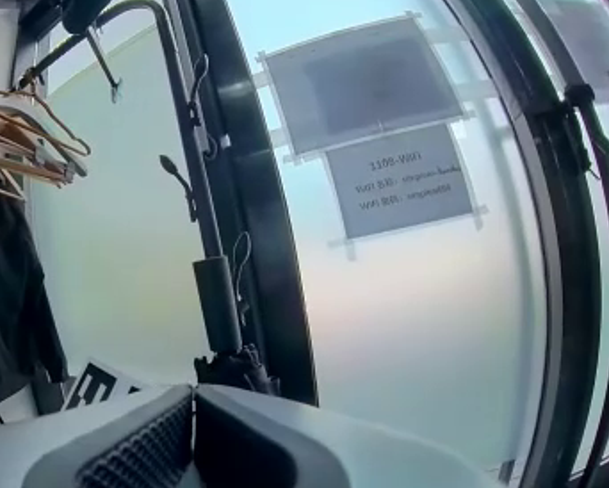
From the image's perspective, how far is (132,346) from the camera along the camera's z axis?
25.79 inches

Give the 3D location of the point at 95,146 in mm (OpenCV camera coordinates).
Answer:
(-659, -339, 672)

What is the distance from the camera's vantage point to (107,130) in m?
0.670

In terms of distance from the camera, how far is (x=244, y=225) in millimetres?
609

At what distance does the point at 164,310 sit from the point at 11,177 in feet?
2.137

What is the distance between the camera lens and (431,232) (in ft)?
1.995

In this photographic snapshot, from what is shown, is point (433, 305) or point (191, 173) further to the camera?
point (433, 305)

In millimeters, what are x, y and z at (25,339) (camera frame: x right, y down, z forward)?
(-751, 284, 456)

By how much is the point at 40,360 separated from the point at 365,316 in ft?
3.047

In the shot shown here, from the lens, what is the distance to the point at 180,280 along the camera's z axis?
0.649 meters

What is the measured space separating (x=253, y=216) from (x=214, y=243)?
30.0 centimetres

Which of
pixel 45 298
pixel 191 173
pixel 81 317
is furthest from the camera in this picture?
pixel 81 317

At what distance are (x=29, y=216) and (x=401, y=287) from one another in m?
1.249

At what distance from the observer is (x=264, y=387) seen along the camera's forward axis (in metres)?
0.223

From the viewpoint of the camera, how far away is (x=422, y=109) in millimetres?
609

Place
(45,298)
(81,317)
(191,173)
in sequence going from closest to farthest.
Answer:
1. (191,173)
2. (45,298)
3. (81,317)

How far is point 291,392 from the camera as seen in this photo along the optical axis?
611 millimetres

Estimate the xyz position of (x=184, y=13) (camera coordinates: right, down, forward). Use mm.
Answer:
(-284, -682, 591)

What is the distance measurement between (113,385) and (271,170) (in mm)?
565

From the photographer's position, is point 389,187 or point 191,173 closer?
point 191,173

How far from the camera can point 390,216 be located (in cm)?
61.2

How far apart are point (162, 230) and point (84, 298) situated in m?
0.394
